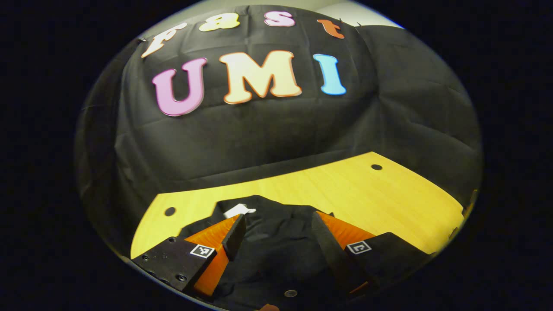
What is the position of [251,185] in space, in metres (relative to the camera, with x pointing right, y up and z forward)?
(-0.091, -0.117, 0.483)

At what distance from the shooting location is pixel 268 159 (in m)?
0.662

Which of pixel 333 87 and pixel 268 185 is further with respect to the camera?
pixel 333 87

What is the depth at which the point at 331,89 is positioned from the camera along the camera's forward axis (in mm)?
569

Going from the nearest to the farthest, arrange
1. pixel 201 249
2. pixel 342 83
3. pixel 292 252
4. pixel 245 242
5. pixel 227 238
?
pixel 201 249, pixel 227 238, pixel 292 252, pixel 245 242, pixel 342 83

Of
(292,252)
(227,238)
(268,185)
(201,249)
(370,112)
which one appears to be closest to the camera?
(201,249)

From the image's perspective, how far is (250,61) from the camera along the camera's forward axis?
0.447 metres

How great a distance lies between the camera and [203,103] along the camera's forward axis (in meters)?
0.486

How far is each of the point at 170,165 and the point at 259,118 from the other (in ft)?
1.728

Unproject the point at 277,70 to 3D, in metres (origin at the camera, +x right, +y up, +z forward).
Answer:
(0.006, 0.434, 0.490)

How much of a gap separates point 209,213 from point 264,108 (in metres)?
0.501

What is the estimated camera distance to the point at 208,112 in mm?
505

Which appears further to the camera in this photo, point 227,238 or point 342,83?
point 342,83

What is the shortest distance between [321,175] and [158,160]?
79.3 centimetres

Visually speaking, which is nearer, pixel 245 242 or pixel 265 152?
pixel 245 242

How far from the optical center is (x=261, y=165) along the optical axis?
665 mm

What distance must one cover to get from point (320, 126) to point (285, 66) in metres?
0.376

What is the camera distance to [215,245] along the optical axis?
0.075 meters

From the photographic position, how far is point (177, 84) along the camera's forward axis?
0.413 m

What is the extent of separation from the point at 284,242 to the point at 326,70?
0.784 meters

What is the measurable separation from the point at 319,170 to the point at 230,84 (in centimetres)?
54.9

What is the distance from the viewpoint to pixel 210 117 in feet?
1.697

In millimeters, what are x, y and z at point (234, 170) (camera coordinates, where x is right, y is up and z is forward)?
(-202, -77, 642)
